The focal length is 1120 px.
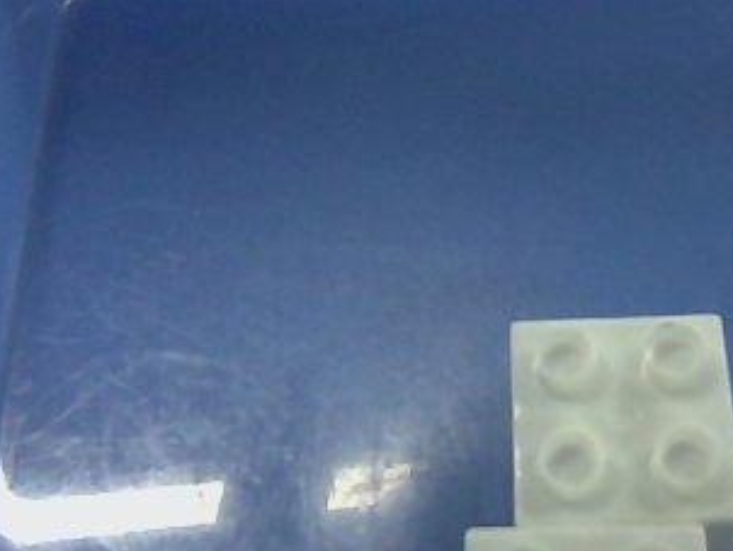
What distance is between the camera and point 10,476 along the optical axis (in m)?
0.191

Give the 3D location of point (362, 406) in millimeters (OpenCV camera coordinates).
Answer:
(0, 22, 189)

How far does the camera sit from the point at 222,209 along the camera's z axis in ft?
0.701

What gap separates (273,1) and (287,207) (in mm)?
54

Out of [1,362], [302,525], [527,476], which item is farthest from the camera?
[1,362]

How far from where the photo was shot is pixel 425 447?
0.183m

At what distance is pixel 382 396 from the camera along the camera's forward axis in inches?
7.44

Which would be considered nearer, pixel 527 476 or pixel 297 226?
pixel 527 476

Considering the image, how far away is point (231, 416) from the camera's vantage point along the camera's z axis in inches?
7.52

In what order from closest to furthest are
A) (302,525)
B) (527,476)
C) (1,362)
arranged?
(527,476)
(302,525)
(1,362)

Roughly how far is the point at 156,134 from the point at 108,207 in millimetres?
18

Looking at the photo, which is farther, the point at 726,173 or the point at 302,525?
the point at 726,173

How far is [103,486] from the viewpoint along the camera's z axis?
18.8 centimetres

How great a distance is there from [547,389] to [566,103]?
0.242 feet

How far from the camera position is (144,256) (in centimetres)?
21.1

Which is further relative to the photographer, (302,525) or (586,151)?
(586,151)

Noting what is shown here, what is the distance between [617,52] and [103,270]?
10.8cm

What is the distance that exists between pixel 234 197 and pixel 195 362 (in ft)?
0.113

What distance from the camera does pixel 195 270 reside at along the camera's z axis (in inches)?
8.17

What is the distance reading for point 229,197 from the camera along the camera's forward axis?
0.705ft

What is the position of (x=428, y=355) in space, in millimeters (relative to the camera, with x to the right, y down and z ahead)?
(11, 14, 192)

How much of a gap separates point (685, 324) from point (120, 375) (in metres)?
0.096

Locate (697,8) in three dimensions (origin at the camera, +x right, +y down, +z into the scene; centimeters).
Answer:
(6.8, -5.5, 22.4)
